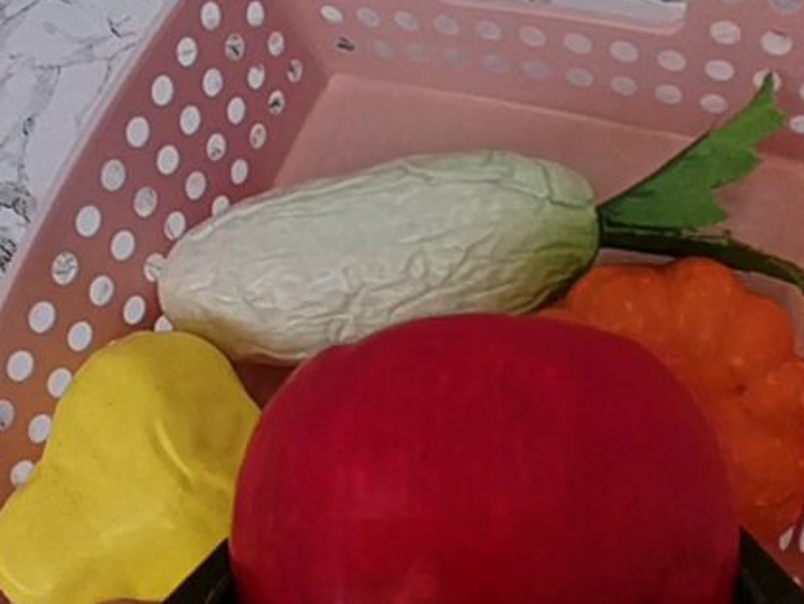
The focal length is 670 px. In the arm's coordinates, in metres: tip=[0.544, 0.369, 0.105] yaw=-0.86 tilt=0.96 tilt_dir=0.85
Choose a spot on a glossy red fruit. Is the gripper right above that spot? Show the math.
Glossy red fruit: at (484, 512)
Where the gripper would land: (479, 565)
Gap right in the image ≈ 0.007 m
Gap up in the image ≈ 0.006 m
Image right, in the arm's axes = (cos(yaw), sin(yaw)) = (cos(-0.86), sin(-0.86)) = (0.652, -0.758)
Image up, in the arm's axes = (-sin(yaw), cos(yaw)) = (0.758, 0.652)
Move = gap right * image right + gap up * image up = 0.007 * (0.652, -0.758) + 0.006 * (0.758, 0.652) = (0.009, -0.001) m
Target = tip + move = (0.544, 0.369) + (0.009, -0.001) = (0.553, 0.368) m
Distance to move = sqrt(0.009^2 + (-0.001)^2) = 0.009 m
Lined up (within 0.02 m)? 0.009 < 0.02, so yes
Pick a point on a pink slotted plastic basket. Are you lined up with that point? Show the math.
Pink slotted plastic basket: at (309, 54)
Where the gripper would land: (479, 565)
Gap right in the image ≈ -0.074 m
Gap up in the image ≈ 0.173 m
Image right, in the arm's axes = (cos(yaw), sin(yaw)) = (cos(-0.86), sin(-0.86)) = (0.652, -0.758)
Image up, in the arm's axes = (-sin(yaw), cos(yaw)) = (0.758, 0.652)
Move = gap right * image right + gap up * image up = -0.074 * (0.652, -0.758) + 0.173 * (0.758, 0.652) = (0.083, 0.169) m
Target = tip + move = (0.544, 0.369) + (0.083, 0.169) = (0.627, 0.538) m
Distance to move = sqrt(0.083^2 + 0.169^2) = 0.188 m
Lined up (within 0.02 m)? 0.188 >= 0.02, so no
